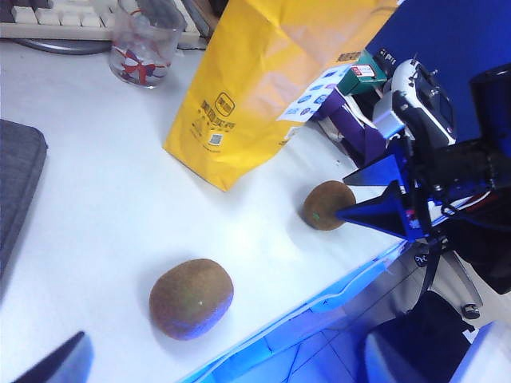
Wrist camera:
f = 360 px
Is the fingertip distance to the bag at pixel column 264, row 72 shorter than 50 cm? yes
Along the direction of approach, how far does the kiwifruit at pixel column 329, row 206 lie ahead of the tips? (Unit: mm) 309 mm
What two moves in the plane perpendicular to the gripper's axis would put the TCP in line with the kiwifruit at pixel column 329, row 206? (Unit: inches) 3.4 in to the right, then 5.7 in down
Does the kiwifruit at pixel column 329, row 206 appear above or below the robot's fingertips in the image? above
